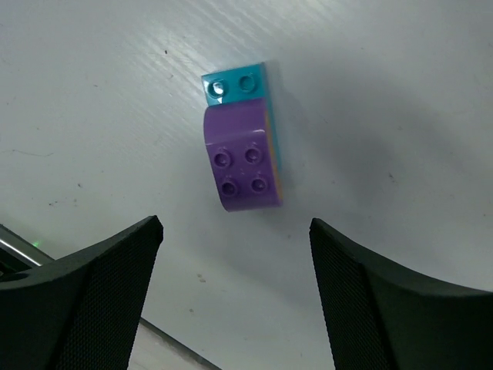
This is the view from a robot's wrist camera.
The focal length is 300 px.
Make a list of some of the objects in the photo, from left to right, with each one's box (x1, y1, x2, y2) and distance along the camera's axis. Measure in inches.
- teal toy block: [202, 63, 281, 170]; 5.9 in
- purple toy block: [204, 98, 282, 211]; 5.8 in

